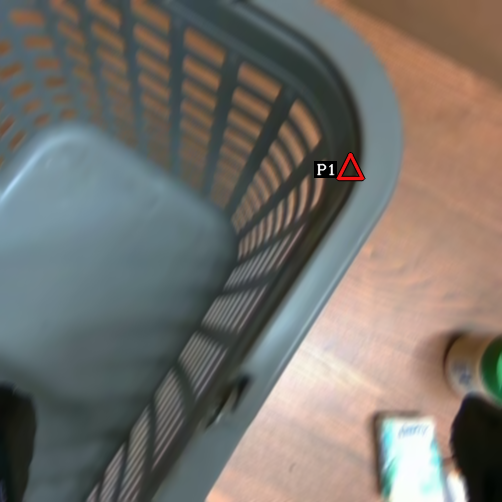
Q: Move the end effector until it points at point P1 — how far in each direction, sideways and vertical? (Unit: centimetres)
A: 4.8 cm right and 2.0 cm up should do it.
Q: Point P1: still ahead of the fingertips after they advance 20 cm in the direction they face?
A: no
